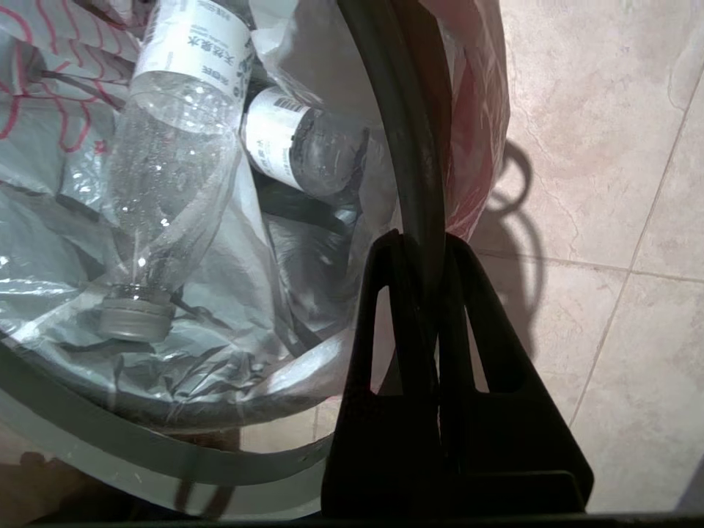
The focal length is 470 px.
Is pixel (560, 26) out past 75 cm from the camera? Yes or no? no
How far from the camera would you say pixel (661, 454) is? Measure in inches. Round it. The camera is 22 in from pixel (661, 454).
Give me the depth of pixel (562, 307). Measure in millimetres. Approximately 489 mm.
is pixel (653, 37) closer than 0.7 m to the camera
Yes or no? yes
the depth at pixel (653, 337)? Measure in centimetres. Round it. Looks like 49 cm.
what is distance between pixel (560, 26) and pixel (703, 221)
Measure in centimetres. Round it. Somewhere around 24 cm.
